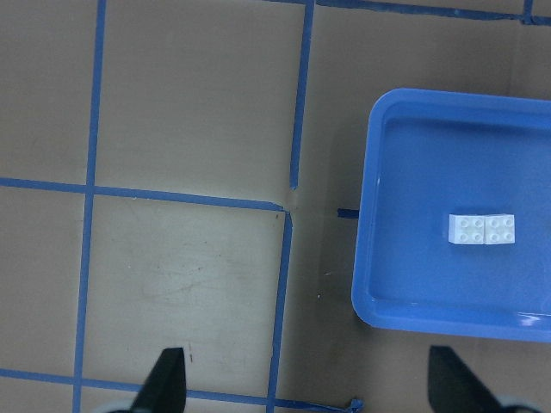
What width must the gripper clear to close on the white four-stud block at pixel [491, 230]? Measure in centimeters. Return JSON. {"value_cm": 3.1}
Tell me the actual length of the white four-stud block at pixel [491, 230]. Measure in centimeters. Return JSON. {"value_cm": 7.1}
